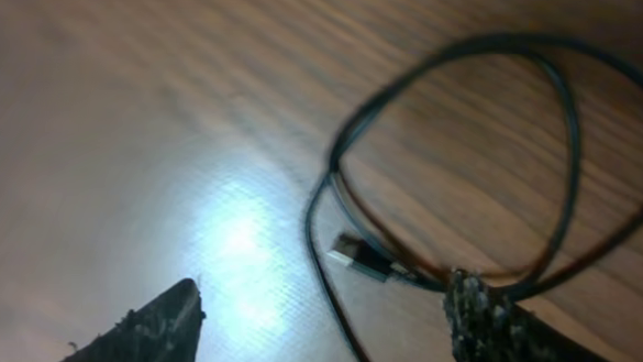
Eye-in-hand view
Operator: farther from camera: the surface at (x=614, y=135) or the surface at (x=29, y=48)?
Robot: the surface at (x=29, y=48)
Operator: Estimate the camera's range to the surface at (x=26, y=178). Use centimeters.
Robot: 23.5 cm
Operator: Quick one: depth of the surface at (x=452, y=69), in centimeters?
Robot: 17.2 cm
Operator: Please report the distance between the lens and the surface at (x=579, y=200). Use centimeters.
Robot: 17.4 cm
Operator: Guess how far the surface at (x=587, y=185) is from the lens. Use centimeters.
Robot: 17.2 cm
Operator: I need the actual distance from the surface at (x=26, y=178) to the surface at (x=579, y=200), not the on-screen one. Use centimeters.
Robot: 33.0 cm
